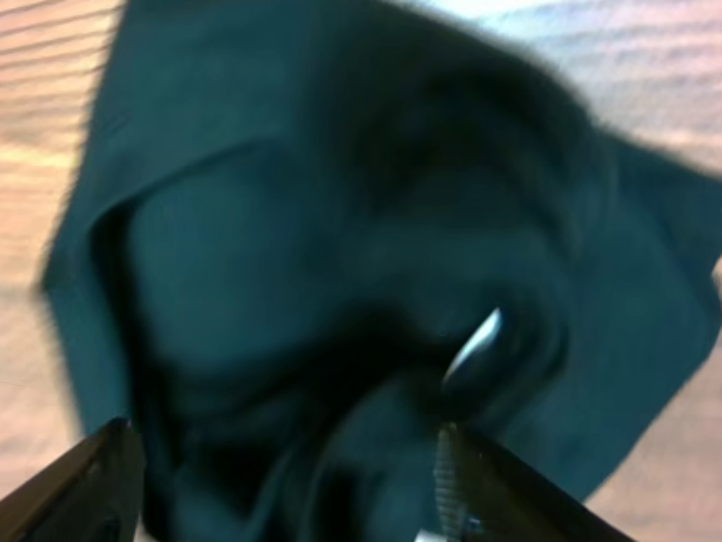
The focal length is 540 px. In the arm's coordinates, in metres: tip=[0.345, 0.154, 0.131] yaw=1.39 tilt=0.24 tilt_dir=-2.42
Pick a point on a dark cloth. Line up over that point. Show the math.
Dark cloth: at (353, 184)
Where the gripper would land: (350, 246)
Gap right in the picture ≈ 0.000 m
Gap up in the picture ≈ 0.025 m
Picture right, in the arm's axes = (cos(yaw), sin(yaw)) = (cos(1.39), sin(1.39)) = (0.180, 0.984)
Picture up, in the arm's axes = (-sin(yaw), cos(yaw)) = (-0.984, 0.180)
Move = gap right × picture right + gap up × picture up = 0.000 × (0.180, 0.984) + 0.025 × (-0.984, 0.180) = (-0.025, 0.004) m
Target = tip + move = (0.345, 0.154) + (-0.025, 0.004) = (0.320, 0.158) m
Length of the move = √((-0.025)² + 0.004²) = 0.025 m
Lined up to begin with (within 0.02 m)? 0.025 ≥ 0.02, so no
